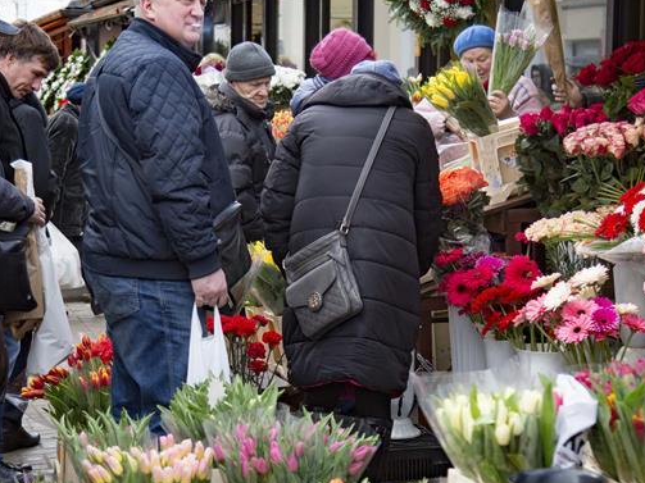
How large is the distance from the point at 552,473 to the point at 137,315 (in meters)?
2.43

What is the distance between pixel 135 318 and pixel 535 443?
7.37 feet

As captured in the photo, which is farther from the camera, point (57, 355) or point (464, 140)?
point (464, 140)

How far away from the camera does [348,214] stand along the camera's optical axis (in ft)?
16.9

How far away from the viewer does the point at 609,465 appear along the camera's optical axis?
318 centimetres

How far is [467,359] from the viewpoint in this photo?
5957 millimetres

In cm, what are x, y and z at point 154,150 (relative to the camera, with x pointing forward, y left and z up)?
(471, 59, 32)

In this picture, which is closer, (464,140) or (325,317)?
(325,317)

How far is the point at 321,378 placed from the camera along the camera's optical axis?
5.17 m

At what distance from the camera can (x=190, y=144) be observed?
4.70m

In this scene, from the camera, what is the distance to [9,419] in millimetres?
6900

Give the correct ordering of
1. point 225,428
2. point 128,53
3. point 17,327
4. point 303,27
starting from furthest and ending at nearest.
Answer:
point 303,27 > point 17,327 > point 128,53 > point 225,428

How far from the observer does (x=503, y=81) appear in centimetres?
643

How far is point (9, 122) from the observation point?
5981 mm

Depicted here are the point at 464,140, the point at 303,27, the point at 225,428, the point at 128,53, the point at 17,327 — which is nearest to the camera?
the point at 225,428

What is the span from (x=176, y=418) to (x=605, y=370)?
5.06ft

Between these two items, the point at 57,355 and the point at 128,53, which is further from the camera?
the point at 57,355

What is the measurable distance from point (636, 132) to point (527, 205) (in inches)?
45.7

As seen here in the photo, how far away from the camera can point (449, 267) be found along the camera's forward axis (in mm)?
5927

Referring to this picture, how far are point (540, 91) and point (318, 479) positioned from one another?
3.65 metres

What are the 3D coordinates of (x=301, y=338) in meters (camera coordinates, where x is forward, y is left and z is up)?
(5.31, 0.08, -0.38)

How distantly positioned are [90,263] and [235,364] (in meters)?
1.24

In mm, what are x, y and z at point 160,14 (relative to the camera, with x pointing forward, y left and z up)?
(4903, 586, 823)
